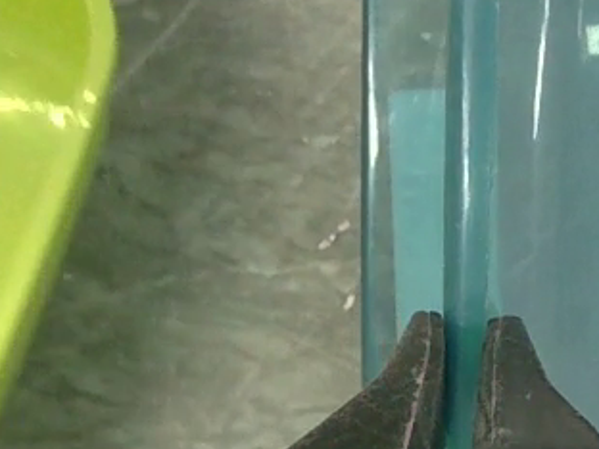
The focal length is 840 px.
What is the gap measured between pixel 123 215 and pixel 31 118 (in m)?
0.063

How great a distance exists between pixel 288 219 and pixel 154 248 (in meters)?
0.064

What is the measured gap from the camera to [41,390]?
407mm

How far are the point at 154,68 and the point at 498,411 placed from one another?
1.230 feet

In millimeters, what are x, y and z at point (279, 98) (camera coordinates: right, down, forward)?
(-8, -65, 446)

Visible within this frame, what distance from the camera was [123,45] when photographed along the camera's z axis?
1.461 feet

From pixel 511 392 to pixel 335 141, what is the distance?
349 millimetres

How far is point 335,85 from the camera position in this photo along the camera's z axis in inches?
17.69

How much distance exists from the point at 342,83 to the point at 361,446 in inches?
14.82

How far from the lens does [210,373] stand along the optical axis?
1.356 ft

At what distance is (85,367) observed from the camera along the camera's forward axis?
1.348 ft

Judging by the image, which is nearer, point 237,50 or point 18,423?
point 18,423

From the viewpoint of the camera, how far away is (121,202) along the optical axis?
428 mm

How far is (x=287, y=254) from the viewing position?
1.405ft

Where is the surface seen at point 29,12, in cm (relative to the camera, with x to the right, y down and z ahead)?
(-11.6, -9.5, 41.1)

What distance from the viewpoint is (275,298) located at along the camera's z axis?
423mm

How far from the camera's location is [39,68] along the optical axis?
435 millimetres

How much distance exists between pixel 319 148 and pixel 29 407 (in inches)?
7.02

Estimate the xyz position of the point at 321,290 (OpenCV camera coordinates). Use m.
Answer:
(0.012, 0.033, 0.426)
